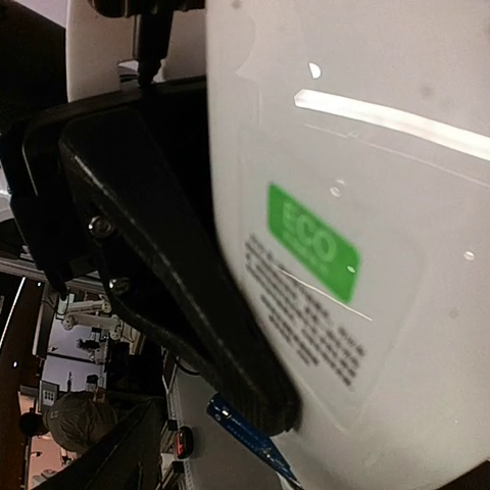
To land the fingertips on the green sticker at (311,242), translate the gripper 3 millimeters to the right, 72 millimeters up and 31 millimeters back.
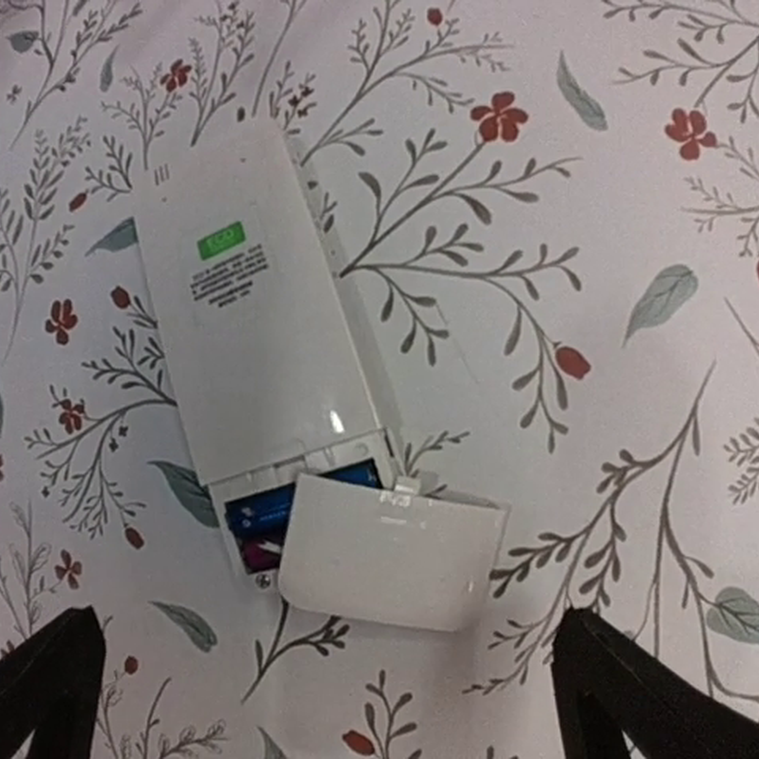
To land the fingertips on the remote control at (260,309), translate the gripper 19 millimeters to the left, 41 millimeters up and 77 millimeters forward.
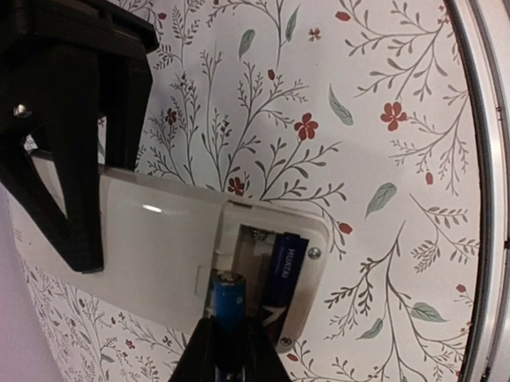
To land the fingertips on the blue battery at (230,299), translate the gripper 0 millimeters to the right, 17 millimeters up and 0 millimeters forward.
